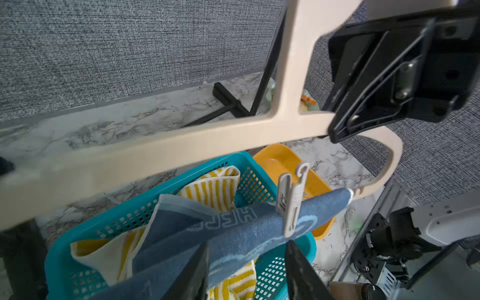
(1) Please say which is closer to the gripper's fingertips: the smooth off-white plastic clothespin seen at (290, 205) or the shiny yellow tray seen at (275, 161).
Solution: The smooth off-white plastic clothespin
(2) From the camera's point of view, does the nubby striped towel seen at (207, 187) need to move closer or farther to get to the shiny yellow tray seen at (275, 161)?
Solution: Farther
(3) right or left: which way should the nubby striped towel seen at (207, 187) be moved, in this photo, to come into line with the gripper?
Solution: Right
